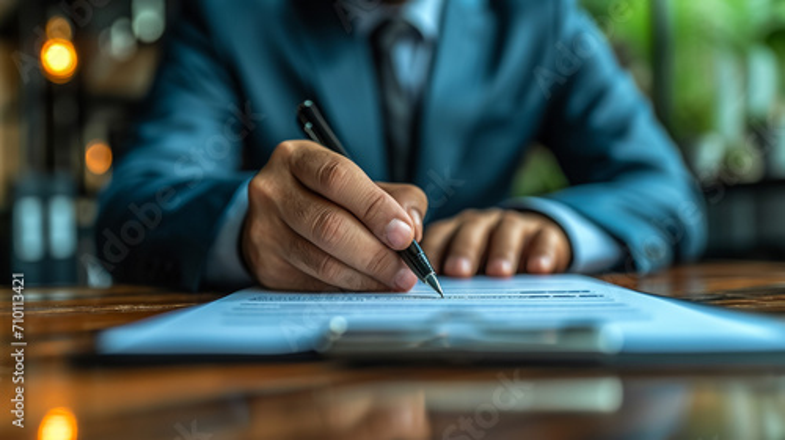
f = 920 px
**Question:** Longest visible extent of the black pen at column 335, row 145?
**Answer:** Approx. 12.7 cm

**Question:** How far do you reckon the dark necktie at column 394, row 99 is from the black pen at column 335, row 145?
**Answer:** Approx. 32.9 cm

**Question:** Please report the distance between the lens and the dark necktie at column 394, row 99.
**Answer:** Approx. 81.4 cm

